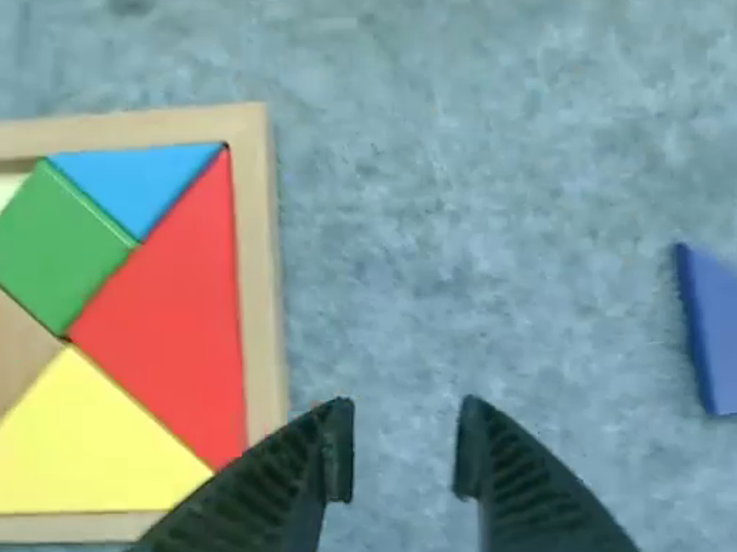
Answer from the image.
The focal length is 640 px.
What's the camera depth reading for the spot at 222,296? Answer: about 17 centimetres
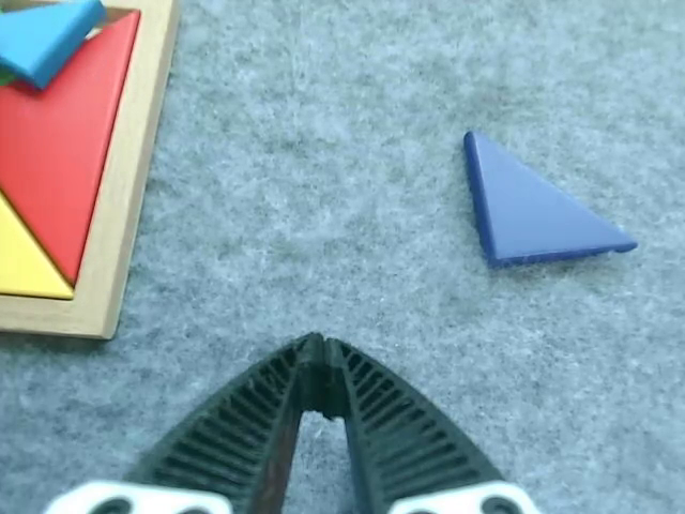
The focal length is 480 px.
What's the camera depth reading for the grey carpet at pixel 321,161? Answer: about 16 centimetres
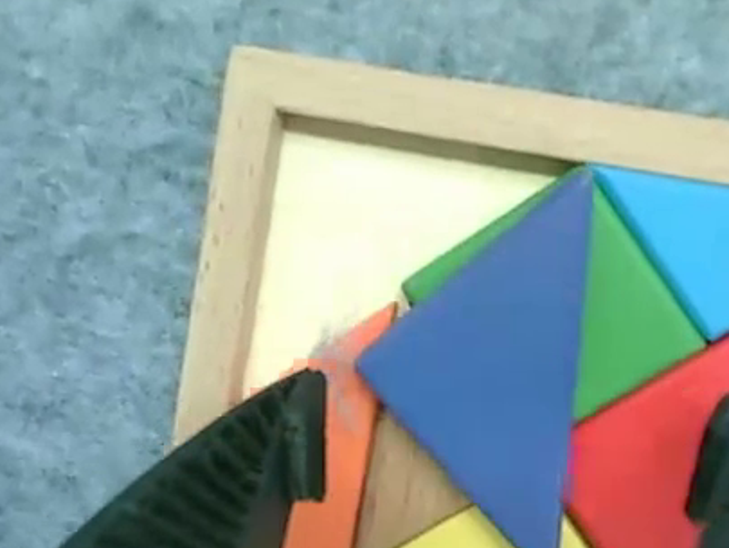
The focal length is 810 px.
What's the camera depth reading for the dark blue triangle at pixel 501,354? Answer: about 12 centimetres
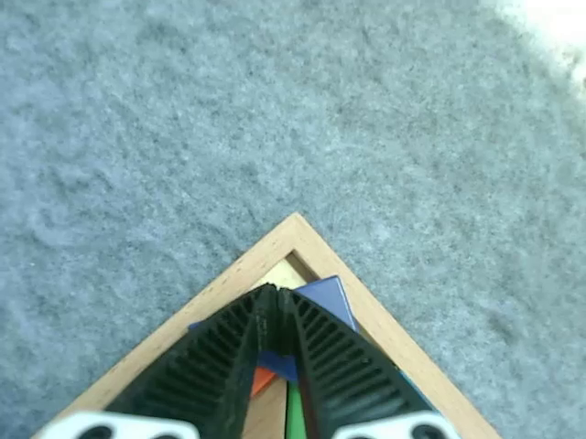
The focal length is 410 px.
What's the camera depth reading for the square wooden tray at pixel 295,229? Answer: about 14 centimetres
